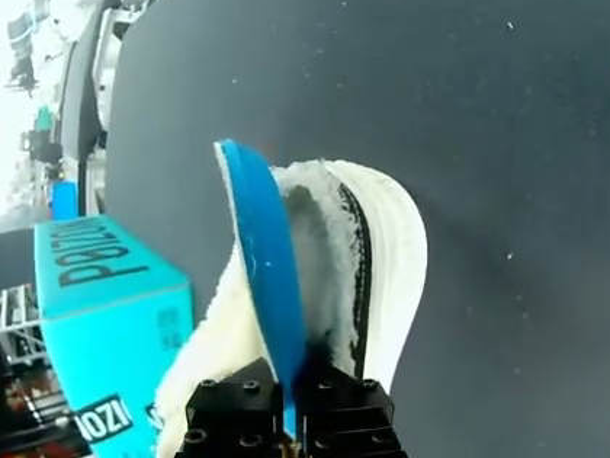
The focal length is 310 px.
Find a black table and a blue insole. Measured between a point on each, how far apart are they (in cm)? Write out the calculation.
Black table: at (510, 106), depth ≈ 9.4 cm
Blue insole: at (254, 252), depth ≈ 9.6 cm
Difference across the image ≈ 12.0 cm
Depth difference = 9.6 − 9.4 = 0.2 cm
Distance = √(difference across the image² + depth difference²) = √(12.0² + 0.2²) = 12.0 cm
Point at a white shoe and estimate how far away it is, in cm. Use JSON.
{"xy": [373, 260], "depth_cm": 11.7}
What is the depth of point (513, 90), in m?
0.091
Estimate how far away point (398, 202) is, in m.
0.129
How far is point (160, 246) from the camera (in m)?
0.345
